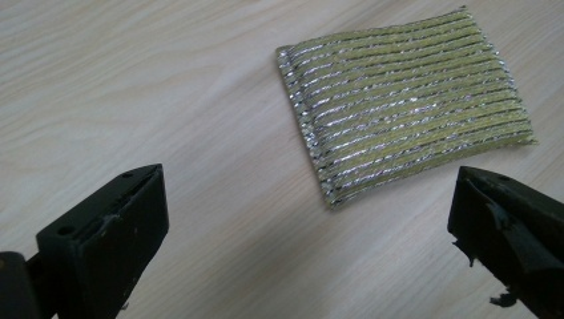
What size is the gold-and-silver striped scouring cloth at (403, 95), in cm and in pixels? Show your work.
Real size ≈ 12.6 cm
Edge pixels: (300, 129), (503, 63)
Apparent size = √((503 − 300)² + (129 − 63)²) = 213 px
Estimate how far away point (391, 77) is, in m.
0.16
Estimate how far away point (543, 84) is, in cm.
18.5
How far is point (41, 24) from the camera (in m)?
0.17
